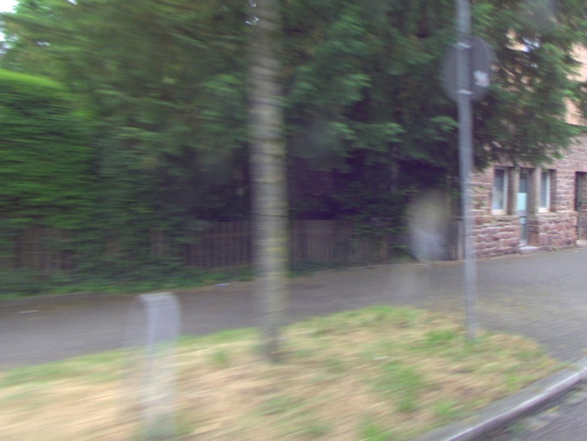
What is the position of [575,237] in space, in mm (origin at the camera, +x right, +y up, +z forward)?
(8280, -490, 14371)

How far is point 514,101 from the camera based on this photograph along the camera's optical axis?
6.93m

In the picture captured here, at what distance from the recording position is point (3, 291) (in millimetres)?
6108

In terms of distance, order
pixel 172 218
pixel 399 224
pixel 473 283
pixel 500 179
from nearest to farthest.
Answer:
pixel 172 218 < pixel 473 283 < pixel 399 224 < pixel 500 179

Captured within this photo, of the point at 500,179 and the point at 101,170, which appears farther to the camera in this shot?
the point at 500,179

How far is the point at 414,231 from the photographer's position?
33.4 ft

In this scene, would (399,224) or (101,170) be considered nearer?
(101,170)

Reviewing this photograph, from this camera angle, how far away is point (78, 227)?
256 inches

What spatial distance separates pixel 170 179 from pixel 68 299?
75.5 inches

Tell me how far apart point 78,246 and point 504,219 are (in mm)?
9461

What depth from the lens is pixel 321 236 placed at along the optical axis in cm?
873

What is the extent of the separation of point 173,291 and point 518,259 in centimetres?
804

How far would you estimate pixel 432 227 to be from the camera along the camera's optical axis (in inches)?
433

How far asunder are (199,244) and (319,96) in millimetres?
4544

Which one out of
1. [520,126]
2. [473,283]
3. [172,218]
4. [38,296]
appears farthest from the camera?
[473,283]

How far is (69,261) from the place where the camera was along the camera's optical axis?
23.0 ft

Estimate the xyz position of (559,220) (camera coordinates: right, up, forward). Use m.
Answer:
(7.46, -0.02, 13.77)

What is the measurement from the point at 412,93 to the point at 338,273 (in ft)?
9.97

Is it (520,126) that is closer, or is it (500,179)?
(520,126)

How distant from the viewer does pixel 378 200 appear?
922 centimetres

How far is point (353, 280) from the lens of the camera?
794cm

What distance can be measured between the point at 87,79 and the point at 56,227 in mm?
1909

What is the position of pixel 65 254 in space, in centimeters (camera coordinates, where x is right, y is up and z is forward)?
(-260, -37, 645)
